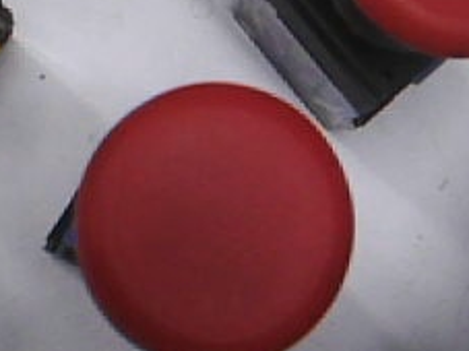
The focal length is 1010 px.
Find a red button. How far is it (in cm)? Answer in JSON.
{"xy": [213, 209], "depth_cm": 13.5}
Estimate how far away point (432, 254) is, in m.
0.22
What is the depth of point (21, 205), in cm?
20.3
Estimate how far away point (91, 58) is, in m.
0.21
